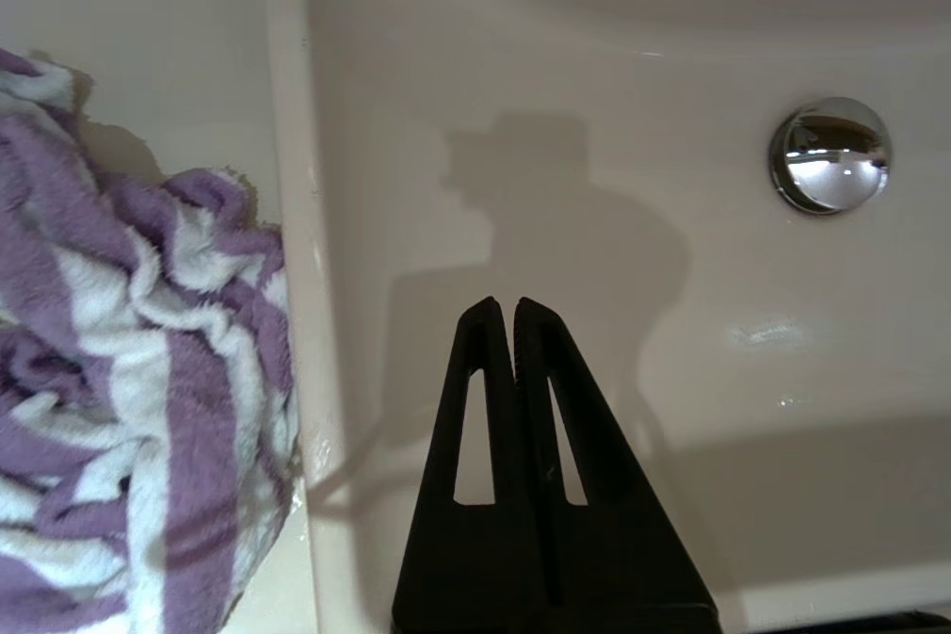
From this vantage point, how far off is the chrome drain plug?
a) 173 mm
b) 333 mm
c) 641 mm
b) 333 mm
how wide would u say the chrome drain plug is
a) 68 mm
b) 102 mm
a) 68 mm
